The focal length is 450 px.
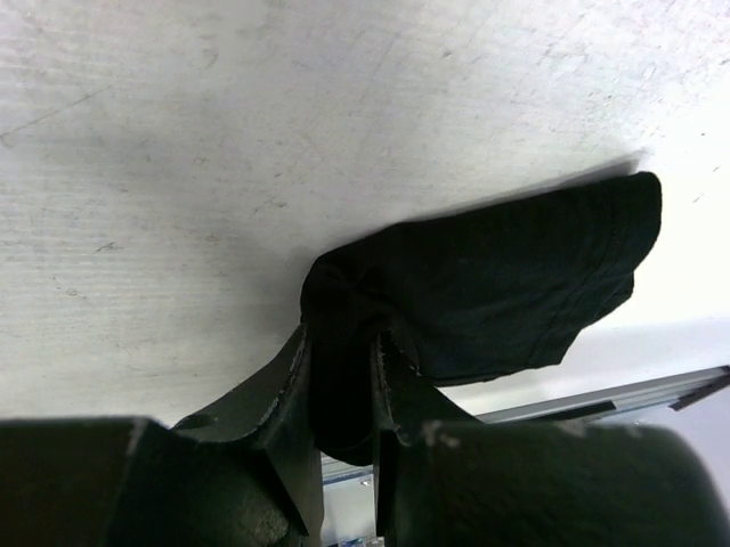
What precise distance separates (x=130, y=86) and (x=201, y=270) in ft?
0.183

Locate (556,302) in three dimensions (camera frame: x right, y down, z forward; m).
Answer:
(0.076, 0.009, 0.177)

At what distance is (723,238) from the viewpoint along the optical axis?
214 mm

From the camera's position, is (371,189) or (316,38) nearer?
(316,38)

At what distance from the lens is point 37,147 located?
0.277ft

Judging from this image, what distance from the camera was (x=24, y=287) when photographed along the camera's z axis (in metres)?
0.111

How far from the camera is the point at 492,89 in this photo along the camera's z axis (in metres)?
0.105

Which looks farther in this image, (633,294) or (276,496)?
(633,294)

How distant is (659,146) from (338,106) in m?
0.109

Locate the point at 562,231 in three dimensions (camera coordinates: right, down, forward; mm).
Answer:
(65, -15, 146)

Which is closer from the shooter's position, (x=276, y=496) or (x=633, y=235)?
(x=276, y=496)

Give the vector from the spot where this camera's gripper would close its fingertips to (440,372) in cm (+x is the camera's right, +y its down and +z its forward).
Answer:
(3.8, 2.3, 4.3)

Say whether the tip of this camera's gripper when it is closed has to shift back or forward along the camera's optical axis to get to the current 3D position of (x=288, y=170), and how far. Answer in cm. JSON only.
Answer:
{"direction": "back", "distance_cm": 4.3}

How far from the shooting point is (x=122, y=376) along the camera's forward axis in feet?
0.518

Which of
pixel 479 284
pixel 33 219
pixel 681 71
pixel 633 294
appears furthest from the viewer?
pixel 633 294

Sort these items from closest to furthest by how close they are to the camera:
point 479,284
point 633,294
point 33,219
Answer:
point 33,219, point 479,284, point 633,294

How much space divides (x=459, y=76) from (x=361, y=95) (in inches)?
0.89

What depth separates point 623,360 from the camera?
13.74 inches

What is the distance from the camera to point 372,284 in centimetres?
14.2

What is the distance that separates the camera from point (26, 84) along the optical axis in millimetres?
76

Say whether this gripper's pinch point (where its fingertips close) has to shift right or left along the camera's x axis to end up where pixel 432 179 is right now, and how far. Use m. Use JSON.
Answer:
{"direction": "right", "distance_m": 0.024}

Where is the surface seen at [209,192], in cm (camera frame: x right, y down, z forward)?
(-3.6, -2.0, 10.5)

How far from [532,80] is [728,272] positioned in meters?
0.230

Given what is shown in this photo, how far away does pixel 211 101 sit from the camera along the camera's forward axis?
8.7cm

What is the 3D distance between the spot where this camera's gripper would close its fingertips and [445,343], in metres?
0.047

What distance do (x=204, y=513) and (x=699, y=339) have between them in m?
0.436

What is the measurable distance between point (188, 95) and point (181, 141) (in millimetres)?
11
